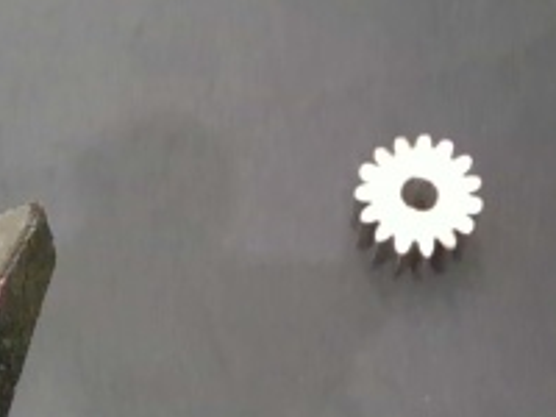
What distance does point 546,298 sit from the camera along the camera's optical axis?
1.225ft

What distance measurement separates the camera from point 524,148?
39.9 centimetres

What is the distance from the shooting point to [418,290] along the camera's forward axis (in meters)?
0.38

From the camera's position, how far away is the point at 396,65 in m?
0.41

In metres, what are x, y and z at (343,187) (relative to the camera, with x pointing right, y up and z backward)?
(0.029, 0.009, -0.393)

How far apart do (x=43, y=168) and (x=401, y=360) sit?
17.4 cm

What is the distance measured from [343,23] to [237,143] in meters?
0.08

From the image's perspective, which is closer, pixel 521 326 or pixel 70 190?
pixel 521 326

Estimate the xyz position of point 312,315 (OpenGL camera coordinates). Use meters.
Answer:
(0.015, -0.045, -0.372)

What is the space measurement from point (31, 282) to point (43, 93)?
307mm

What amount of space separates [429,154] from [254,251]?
0.274 feet

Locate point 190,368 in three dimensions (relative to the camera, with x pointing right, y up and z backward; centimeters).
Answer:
(-3.5, -6.5, -36.5)

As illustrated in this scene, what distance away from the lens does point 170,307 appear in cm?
37.4

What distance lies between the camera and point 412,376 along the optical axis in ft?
1.19

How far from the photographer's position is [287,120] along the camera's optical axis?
40.5 centimetres

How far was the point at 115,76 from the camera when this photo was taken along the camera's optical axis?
1.358 ft

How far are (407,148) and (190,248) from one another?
100 mm

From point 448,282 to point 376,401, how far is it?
6.0cm

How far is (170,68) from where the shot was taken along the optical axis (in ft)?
1.36
